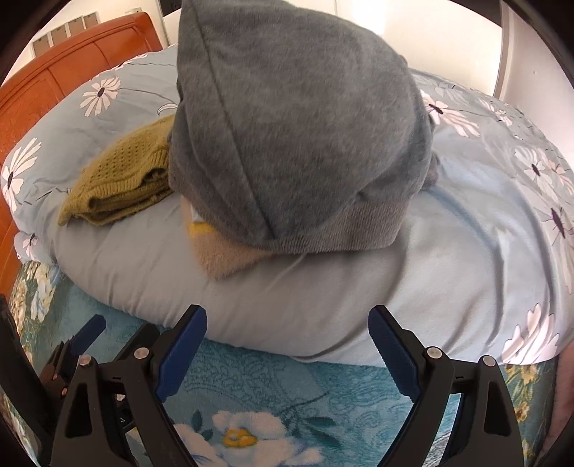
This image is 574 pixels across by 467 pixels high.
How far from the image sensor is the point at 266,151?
78mm

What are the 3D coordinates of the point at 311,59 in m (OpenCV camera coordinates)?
(0.012, -0.091, 0.078)

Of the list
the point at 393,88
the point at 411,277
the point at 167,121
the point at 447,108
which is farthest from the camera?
the point at 447,108

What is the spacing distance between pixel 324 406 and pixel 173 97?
27.88 inches

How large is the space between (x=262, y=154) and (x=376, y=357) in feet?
0.50

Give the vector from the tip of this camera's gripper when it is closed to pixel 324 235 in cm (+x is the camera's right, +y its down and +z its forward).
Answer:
(2.3, -4.4, 1.0)

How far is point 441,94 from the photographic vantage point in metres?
0.42

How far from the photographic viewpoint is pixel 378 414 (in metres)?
0.14

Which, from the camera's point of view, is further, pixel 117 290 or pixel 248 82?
pixel 117 290

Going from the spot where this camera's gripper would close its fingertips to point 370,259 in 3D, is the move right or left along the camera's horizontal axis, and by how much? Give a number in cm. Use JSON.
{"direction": "right", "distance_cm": 6.2}

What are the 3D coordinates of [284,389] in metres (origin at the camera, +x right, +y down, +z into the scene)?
(-0.002, 0.130, 0.172)

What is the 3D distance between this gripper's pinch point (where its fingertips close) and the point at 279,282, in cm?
3.9

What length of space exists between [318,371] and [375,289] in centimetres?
9.4

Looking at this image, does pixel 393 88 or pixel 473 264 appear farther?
pixel 473 264

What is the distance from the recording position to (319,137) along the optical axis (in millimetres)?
81

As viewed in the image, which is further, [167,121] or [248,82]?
[167,121]

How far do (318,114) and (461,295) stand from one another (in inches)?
6.66

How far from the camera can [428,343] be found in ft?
0.42

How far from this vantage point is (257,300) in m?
0.16

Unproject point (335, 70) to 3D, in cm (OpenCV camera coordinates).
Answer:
(2.4, -8.8, 8.2)

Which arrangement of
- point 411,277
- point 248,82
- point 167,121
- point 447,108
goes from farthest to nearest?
point 447,108
point 167,121
point 411,277
point 248,82

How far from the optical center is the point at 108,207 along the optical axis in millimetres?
209

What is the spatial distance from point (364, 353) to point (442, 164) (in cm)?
24.6

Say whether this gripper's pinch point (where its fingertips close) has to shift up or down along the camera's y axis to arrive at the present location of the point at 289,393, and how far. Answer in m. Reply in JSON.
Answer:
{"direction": "down", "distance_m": 0.096}

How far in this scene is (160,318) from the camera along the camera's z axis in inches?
7.19

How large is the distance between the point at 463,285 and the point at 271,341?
0.17m

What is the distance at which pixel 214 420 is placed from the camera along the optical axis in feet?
0.51
